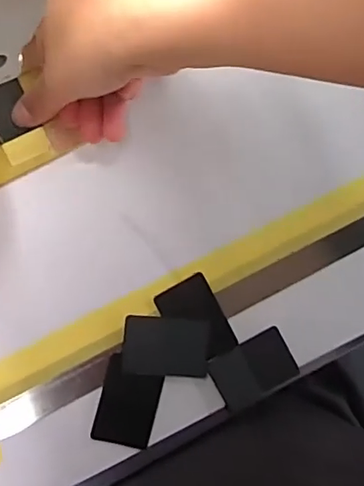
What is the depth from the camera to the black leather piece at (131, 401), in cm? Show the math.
Edge pixels: (121, 353), (99, 440)
True size across the view ≈ 5.4 cm
Apparent size = √((121 − 99)² + (440 − 353)²) = 90 px
Focal length ≈ 540 px
Distance from the camera = focal length × true size / apparent size = 540 × 5.4 / 90 = 32.4 cm
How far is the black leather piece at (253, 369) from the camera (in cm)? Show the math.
Edge pixels: (218, 389), (289, 351)
True size across the view ≈ 5.1 cm
Apparent size = √((289 − 218)² + (389 − 351)²) = 81 px
Distance from the camera = focal length × true size / apparent size = 540 × 5.1 / 81 = 34.0 cm
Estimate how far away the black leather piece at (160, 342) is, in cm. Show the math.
Edge pixels: (122, 346), (208, 346)
True size across the view ≈ 5.2 cm
Apparent size = 208 − 122 = 86 px
Distance from the camera = focal length × true size / apparent size = 540 × 5.2 / 86 = 32.7 cm
